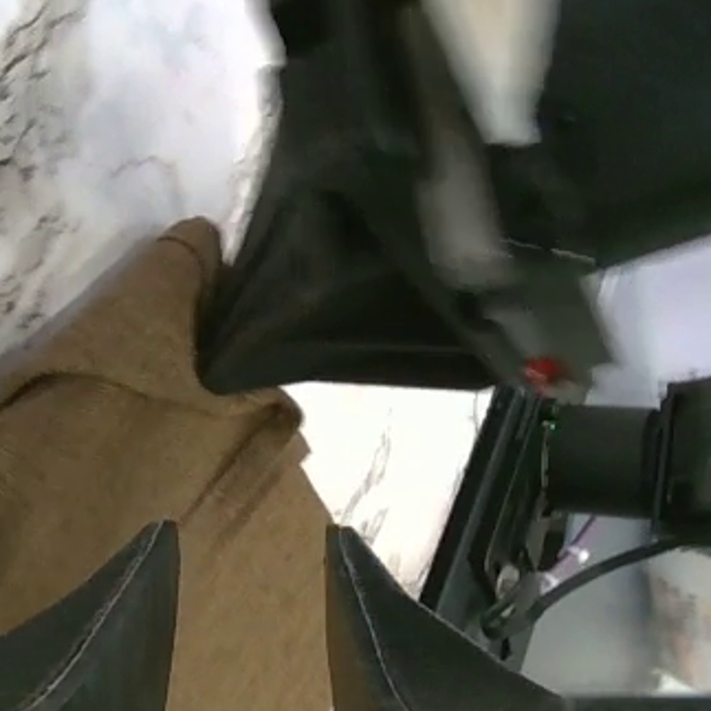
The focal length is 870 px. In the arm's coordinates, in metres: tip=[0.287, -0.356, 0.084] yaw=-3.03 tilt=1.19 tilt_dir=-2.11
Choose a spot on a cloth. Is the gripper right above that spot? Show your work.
Cloth: at (100, 436)
Where the gripper would land: (30, 518)
Gap right in the picture ≈ 0.019 m
Gap up in the picture ≈ 0.017 m
Picture right, in the arm's axes = (cos(yaw), sin(yaw)) = (cos(-3.03), sin(-3.03)) = (-0.994, -0.111)
Picture up, in the arm's axes = (-sin(yaw), cos(yaw)) = (0.111, -0.994)
Move = gap right × picture right + gap up × picture up = 0.019 × (-0.994, -0.111) + 0.017 × (0.111, -0.994) = (-0.017, -0.019) m
Goal = tip + move = (0.287, -0.356) + (-0.017, -0.019) = (0.270, -0.375) m
Length of the move = √((-0.017)² + (-0.019)²) = 0.025 m
Lined up (within 0.02 m)? 0.025 ≥ 0.02, so no
